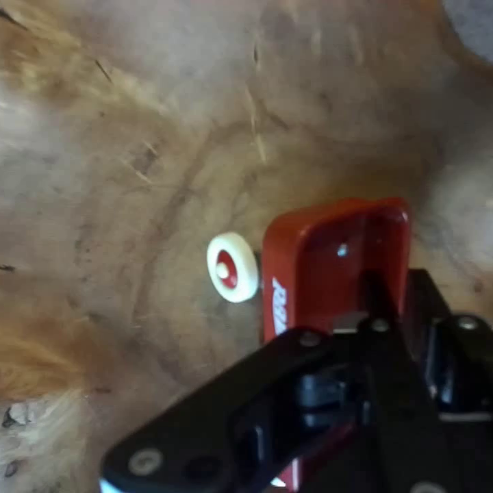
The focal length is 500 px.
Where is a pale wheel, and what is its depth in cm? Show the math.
Location: (232, 267)
Opposite edges: (220, 234), (244, 300)
Size in the image = √((244 − 220)² + (300 − 234)²) = 70 px
Physical size ≈ 2.5 cm
Depth = focal length × physical size / size in the image = 500 × 2.5 / 70 = 17.9 cm
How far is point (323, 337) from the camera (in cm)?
12.1
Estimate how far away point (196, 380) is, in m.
0.191
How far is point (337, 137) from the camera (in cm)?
17.3
